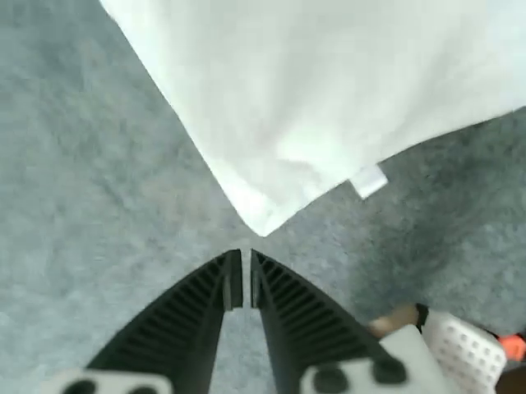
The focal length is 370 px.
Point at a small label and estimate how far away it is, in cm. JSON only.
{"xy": [371, 180], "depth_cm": 19.4}
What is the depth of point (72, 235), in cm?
20.1
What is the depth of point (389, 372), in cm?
7.5
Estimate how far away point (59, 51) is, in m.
0.161
